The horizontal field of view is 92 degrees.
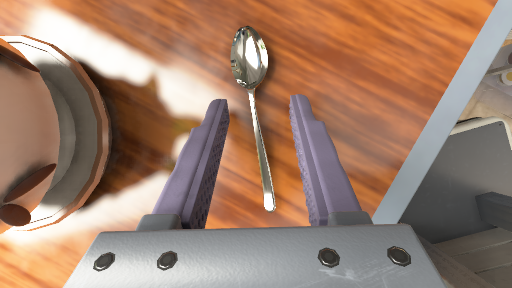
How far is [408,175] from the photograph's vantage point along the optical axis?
0.188 meters

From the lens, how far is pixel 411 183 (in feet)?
0.617

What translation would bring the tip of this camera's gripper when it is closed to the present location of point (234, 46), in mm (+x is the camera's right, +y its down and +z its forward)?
(-18, -49, 18)

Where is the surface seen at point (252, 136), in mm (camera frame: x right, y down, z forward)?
(-3, -6, 192)

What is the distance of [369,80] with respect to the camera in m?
0.185

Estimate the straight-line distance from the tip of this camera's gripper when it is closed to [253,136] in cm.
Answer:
3.1

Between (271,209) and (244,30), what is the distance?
13.5cm

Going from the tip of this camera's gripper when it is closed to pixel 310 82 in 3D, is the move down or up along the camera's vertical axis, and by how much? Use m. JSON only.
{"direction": "up", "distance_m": 0.023}

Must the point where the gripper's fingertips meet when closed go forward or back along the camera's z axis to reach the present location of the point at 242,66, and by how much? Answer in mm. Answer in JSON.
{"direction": "forward", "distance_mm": 22}

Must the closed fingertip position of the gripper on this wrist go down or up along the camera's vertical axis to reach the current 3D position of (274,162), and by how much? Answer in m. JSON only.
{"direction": "down", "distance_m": 0.038}

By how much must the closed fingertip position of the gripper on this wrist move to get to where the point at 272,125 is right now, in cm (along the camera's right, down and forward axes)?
(1.1, 1.0, 2.4)

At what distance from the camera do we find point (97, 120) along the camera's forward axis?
0.584 ft

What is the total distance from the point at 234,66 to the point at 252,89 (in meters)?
0.025

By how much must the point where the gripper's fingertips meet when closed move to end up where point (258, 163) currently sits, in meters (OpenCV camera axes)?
(0.000, 0.039, 0.022)

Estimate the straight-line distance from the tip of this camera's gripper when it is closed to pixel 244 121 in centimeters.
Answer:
2.8

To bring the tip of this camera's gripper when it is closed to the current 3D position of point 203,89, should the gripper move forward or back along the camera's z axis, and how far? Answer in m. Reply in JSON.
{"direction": "forward", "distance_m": 0.025}

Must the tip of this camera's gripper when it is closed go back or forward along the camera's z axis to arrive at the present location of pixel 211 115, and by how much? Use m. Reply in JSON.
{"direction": "back", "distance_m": 0.024}

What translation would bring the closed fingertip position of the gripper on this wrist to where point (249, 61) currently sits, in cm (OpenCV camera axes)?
(-0.7, -3.9, 2.2)

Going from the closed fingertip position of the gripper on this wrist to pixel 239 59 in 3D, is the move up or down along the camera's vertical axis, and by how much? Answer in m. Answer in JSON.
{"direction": "up", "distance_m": 0.040}
